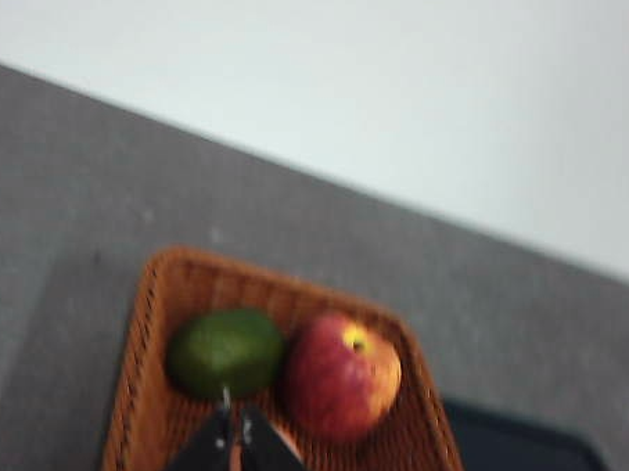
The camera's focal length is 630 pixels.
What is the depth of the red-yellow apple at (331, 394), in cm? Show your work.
True span ~ 7.5 cm
Opposite edges: (311, 433), (368, 328)
Apparent span = sqrt((368 - 311)**2 + (433 - 328)**2) = 119 px
Distance = focal length * true span / apparent span = 630 * 7.5 / 119 = 39.7 cm
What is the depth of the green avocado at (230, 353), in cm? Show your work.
True span ~ 7.3 cm
Opposite edges: (166, 357), (282, 350)
Apparent span = sqrt((282 - 166)**2 + (357 - 350)**2) = 116 px
Distance = focal length * true span / apparent span = 630 * 7.3 / 116 = 39.6 cm
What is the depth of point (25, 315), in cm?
41.6
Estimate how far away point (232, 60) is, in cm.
67.3
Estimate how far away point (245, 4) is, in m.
0.639
